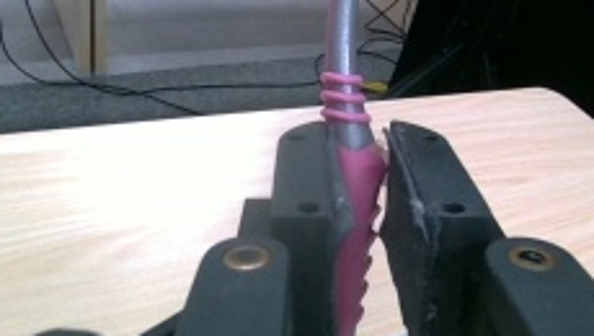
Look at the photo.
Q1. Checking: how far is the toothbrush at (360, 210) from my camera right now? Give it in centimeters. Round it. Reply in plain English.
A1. From the viewpoint of this photo, the toothbrush at (360, 210) is 10 cm away.

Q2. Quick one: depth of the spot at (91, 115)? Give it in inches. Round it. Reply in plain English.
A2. The spot at (91, 115) has a depth from the camera of 56 in.

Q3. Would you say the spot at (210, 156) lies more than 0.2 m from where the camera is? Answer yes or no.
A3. Yes.

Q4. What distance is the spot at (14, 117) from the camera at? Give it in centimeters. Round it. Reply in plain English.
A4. The camera sees the spot at (14, 117) at a depth of 134 cm.

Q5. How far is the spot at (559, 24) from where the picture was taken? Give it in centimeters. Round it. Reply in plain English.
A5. The spot at (559, 24) is at a depth of 116 cm.

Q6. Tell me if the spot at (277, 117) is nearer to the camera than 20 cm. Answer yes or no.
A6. No.

